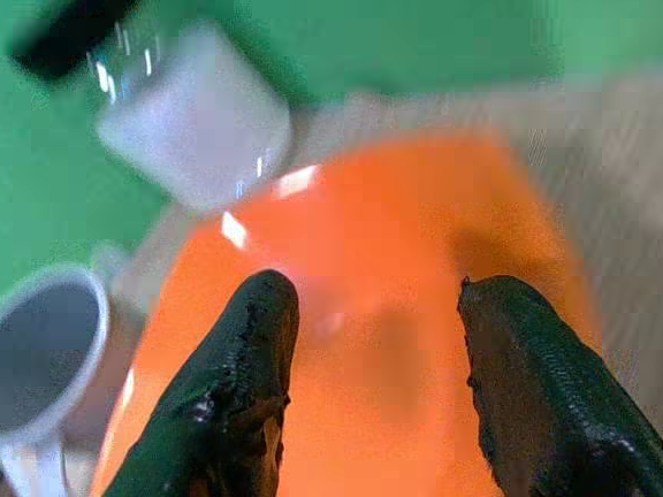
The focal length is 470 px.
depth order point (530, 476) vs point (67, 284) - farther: point (67, 284)
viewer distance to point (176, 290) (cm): 21.9
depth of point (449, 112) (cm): 25.5
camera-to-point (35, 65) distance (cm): 22.9
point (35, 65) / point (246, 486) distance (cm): 24.5
